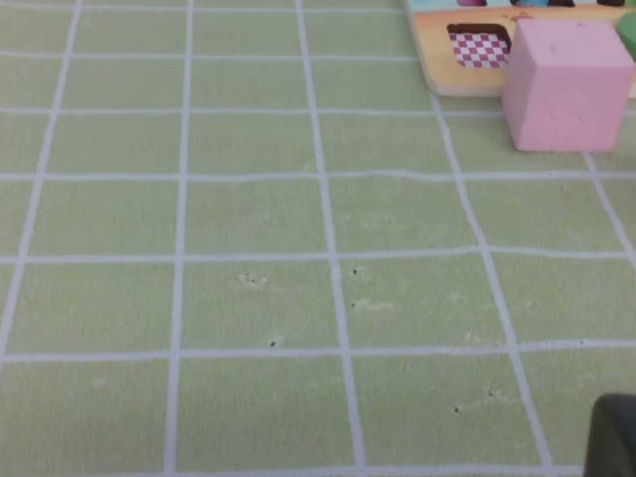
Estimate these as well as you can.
**Question:** So is the spot at (306,301) further from the camera than 170 mm, would you say? (yes/no)
**Answer:** Yes.

**Question:** what is distance of the spot at (388,306) to the camera
Answer in a sentence.
**Answer:** That's 281 mm.

**Question:** The spot at (528,70) or the spot at (94,396), farther from camera? Answer in a sentence.
**Answer:** The spot at (528,70), it's more distant.

**Question:** Depth to the spot at (199,391), please. Tell me briefly.
**Answer:** About 252 mm.

**Question:** dist the spot at (239,121) to the spot at (306,301)? Tell me briefly.
**Answer:** 95 mm

**Question:** Find the distance between the spot at (239,121) and the camera. Tell me briefly.
**Answer:** Approximately 349 mm.

**Question:** Is the spot at (361,360) less than 180 mm out from the lens? (yes/no)
**Answer:** No.

